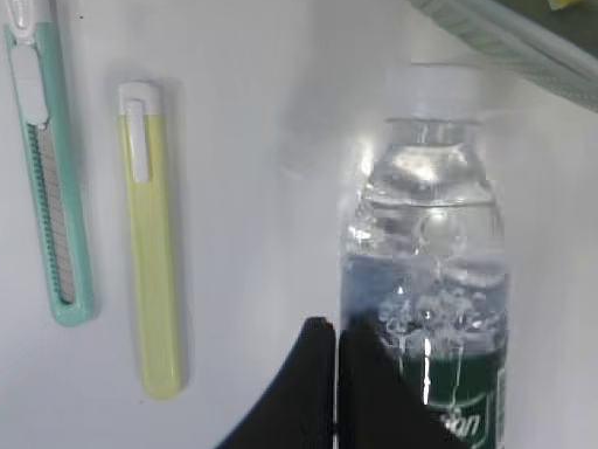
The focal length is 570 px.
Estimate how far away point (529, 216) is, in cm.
23.5
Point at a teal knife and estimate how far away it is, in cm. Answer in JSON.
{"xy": [48, 154], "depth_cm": 21.5}
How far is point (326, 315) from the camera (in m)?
0.240
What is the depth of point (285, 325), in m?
0.240
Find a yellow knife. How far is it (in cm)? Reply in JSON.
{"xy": [152, 237], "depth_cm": 22.2}
